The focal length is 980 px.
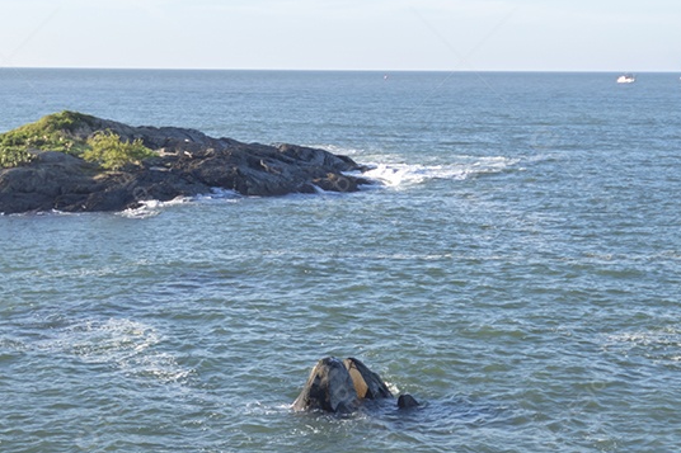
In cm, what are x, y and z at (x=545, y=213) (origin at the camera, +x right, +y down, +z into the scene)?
(1352, -77, 6726)

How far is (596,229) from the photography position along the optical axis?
61696 mm

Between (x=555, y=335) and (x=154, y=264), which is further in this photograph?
(x=154, y=264)

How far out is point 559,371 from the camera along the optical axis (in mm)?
34524

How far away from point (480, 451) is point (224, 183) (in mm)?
48023

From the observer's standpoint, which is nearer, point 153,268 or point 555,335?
point 555,335

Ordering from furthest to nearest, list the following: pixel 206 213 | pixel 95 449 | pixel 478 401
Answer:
pixel 206 213 > pixel 478 401 > pixel 95 449

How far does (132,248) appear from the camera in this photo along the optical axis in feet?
175

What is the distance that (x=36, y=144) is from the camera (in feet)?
241

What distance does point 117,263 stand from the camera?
49483mm

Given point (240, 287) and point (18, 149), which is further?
point (18, 149)

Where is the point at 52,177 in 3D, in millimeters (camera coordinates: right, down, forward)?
(-19957, -3475, 66742)

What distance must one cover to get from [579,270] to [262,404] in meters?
23.9

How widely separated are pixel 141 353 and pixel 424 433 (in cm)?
1168

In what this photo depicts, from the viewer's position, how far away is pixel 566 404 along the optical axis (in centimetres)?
3151

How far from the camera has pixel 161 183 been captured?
69.5 m

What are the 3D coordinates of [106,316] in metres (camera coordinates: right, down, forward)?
(-9.71, 3.73, 39.79)

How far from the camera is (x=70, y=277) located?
46011 mm

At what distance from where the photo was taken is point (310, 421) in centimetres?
2936

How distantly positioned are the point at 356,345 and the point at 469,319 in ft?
20.2

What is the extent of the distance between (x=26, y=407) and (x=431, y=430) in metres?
12.5

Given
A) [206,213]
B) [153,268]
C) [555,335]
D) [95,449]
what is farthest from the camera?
[206,213]

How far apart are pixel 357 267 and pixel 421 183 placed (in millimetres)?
32256
